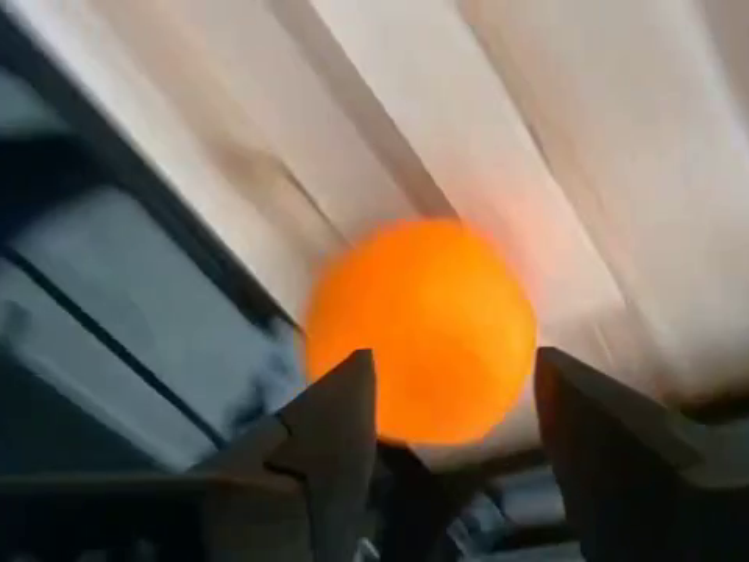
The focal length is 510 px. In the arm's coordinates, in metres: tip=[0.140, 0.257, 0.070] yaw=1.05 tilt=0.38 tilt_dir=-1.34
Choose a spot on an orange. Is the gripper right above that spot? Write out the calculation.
Orange: at (417, 298)
Where the gripper would land: (513, 205)
Gap right in the picture: about -0.021 m
Gap up in the picture: about -0.013 m
Picture right, in the arm's axes = (cos(yaw), sin(yaw)) = (cos(1.05), sin(1.05)) = (0.498, 0.867)
Picture up, in the arm's axes = (-sin(yaw), cos(yaw)) = (-0.867, 0.498)
Move = gap right * picture right + gap up * picture up = -0.021 * (0.498, 0.867) + (-0.013) * (-0.867, 0.498) = (0.001, -0.025) m
New position = tip + move = (0.140, 0.257) + (0.001, -0.025) = (0.141, 0.232) m
Distance to move = sqrt(0.001^2 + (-0.025)^2) = 0.025 m
Lined up (within 0.02 m)? 0.025 >= 0.02, so no
